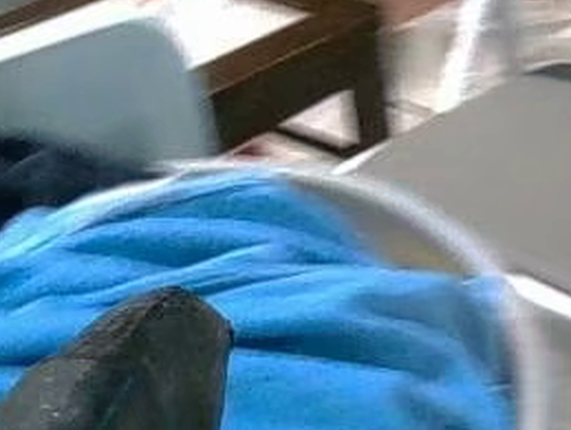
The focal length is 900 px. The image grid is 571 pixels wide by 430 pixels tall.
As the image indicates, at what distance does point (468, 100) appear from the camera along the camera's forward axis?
83.8 cm

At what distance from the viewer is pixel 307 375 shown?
0.645ft

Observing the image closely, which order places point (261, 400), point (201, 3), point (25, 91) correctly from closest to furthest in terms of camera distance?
point (261, 400) < point (25, 91) < point (201, 3)

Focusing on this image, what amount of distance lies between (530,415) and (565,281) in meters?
0.320

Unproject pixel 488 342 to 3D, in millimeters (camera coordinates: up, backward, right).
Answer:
(-42, -289, 67)

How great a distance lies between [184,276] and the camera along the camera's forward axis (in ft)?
0.736

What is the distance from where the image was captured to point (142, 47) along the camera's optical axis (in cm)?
50.8

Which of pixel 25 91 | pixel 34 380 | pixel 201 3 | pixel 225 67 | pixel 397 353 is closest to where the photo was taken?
pixel 34 380

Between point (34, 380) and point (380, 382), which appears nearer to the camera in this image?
point (34, 380)

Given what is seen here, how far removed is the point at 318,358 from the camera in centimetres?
21.3

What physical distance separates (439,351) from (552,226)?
1.445 ft

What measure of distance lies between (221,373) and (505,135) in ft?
2.317

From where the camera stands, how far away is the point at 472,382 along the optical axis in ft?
0.781

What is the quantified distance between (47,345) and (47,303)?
0.020 m

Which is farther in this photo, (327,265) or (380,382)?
(327,265)

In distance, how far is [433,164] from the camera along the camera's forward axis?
0.751m

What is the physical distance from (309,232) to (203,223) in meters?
0.031

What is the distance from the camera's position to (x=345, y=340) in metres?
0.216

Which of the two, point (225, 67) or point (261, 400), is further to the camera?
point (225, 67)

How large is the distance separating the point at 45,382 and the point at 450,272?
307 millimetres

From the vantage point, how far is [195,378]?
0.096m

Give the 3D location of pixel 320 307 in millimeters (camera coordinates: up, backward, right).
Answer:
(-22, -216, 8)

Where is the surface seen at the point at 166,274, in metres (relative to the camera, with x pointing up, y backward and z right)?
(-0.015, -0.225, -0.028)
